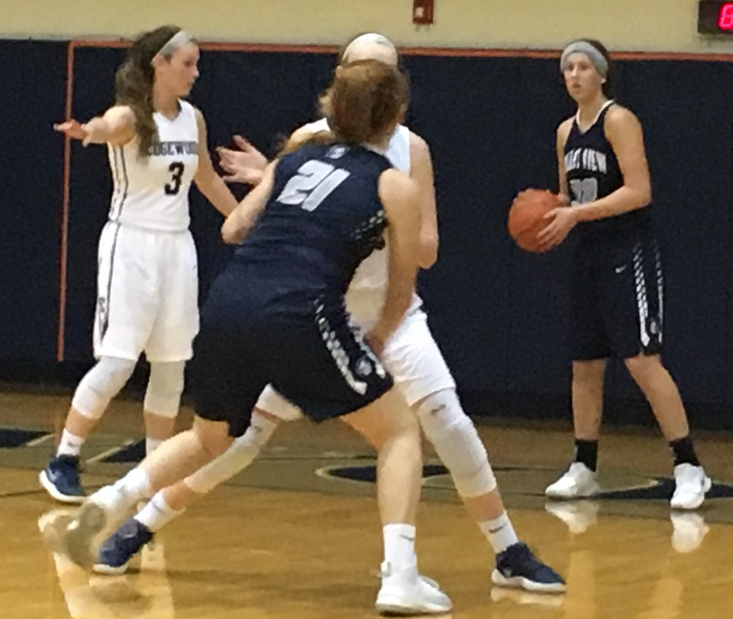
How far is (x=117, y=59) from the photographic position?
33.6 ft

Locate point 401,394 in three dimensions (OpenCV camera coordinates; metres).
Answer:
(0.09, 0.23, 4.86)

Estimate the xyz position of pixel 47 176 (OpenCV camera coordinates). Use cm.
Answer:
(-183, -76, 1044)

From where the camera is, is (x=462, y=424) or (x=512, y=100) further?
(x=512, y=100)

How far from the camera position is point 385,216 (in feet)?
15.3

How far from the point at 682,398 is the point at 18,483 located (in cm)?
389

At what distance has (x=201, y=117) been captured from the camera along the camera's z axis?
6.46m

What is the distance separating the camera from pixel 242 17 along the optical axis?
10.2m

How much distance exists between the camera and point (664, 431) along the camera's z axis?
23.0 ft

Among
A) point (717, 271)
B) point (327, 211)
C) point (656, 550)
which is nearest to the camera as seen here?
point (327, 211)

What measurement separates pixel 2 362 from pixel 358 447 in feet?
10.4

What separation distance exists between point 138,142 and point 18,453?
78.8 inches

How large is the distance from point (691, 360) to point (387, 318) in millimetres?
4785

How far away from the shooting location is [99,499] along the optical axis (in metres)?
4.94

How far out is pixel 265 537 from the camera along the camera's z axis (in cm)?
587

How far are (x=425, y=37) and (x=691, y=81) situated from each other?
4.96 feet

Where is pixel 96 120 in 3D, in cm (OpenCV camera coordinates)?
(-89, -62, 596)

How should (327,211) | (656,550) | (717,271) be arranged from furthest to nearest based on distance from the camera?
1. (717,271)
2. (656,550)
3. (327,211)

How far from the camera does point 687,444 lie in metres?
6.99

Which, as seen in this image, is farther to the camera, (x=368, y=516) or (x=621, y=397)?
(x=621, y=397)

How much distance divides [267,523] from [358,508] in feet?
1.56

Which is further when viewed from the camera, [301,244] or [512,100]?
[512,100]

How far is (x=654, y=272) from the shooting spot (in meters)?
7.00
